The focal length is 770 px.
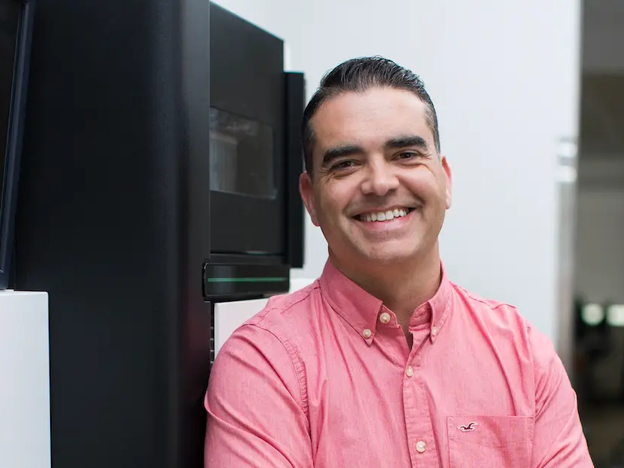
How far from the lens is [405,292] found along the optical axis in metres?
1.16

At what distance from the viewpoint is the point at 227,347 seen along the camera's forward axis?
3.68 feet

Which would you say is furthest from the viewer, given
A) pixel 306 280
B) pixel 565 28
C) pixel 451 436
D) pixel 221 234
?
pixel 565 28

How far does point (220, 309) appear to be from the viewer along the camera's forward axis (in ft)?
4.08

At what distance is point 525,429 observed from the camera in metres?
1.11

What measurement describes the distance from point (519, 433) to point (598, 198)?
1844 mm

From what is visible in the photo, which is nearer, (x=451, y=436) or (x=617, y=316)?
(x=451, y=436)

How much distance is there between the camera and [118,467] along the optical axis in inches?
43.4

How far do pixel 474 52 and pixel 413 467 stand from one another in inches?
71.1

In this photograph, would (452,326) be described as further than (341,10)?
No

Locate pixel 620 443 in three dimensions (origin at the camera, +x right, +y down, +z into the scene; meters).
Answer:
(1.12, 0.76, 2.80)

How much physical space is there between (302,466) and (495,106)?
178 cm

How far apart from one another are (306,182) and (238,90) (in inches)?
10.3

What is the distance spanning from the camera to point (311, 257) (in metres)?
2.65

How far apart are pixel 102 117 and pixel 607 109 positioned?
214cm

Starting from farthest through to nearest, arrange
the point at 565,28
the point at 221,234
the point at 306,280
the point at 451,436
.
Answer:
the point at 565,28 → the point at 306,280 → the point at 221,234 → the point at 451,436

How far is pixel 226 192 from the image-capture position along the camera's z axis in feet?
4.41

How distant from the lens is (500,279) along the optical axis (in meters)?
2.53

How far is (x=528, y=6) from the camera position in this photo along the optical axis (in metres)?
2.53

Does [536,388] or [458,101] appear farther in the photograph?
[458,101]

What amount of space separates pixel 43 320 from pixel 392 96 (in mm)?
600

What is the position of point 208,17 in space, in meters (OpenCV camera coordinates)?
(-0.16, -0.33, 1.19)

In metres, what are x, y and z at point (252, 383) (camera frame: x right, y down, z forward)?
(-0.08, 0.20, 1.06)
